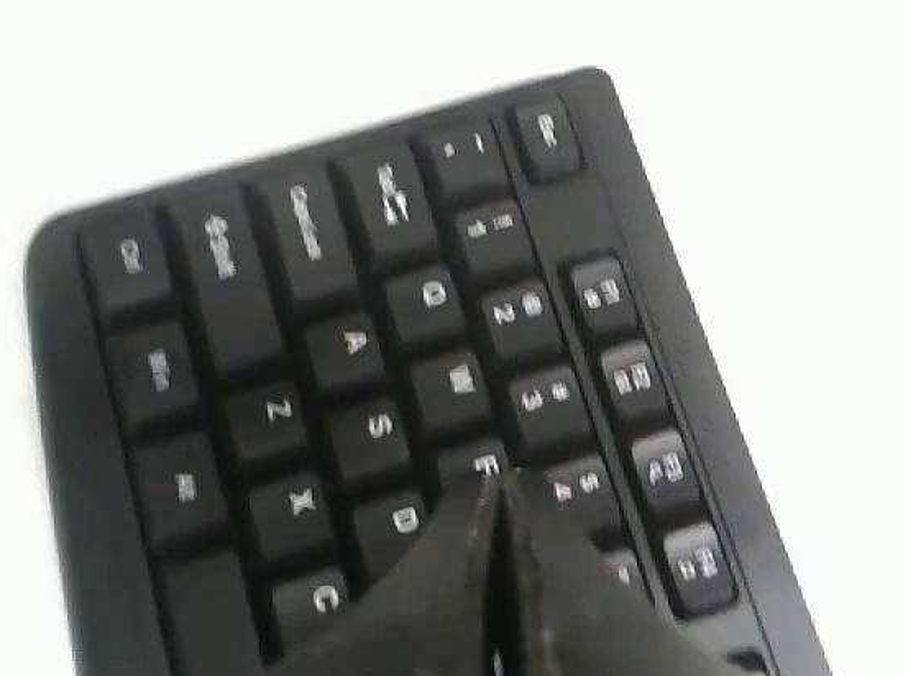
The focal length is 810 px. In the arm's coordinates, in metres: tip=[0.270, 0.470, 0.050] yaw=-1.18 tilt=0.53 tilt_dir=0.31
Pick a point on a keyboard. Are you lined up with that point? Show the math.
Keyboard: pixel (291, 342)
Where the gripper would land: (477, 543)
Offset right in the picture ≈ -0.041 m
Offset up in the picture ≈ 0.042 m
Picture right, in the arm's axes = (cos(yaw), sin(yaw)) = (cos(-1.18), sin(-1.18)) = (0.381, -0.925)
Picture up, in the arm's axes = (-sin(yaw), cos(yaw)) = (0.925, 0.381)
Move = offset right · picture right + offset up · picture up = -0.041 · (0.381, -0.925) + 0.042 · (0.925, 0.381) = (0.023, 0.054) m
Goal = tip + move = (0.270, 0.470) + (0.023, 0.054) = (0.293, 0.524) m
Distance to move = √(0.023² + 0.054²) = 0.059 m
Lined up (within 0.02 m)? 0.059 ≥ 0.02, so no
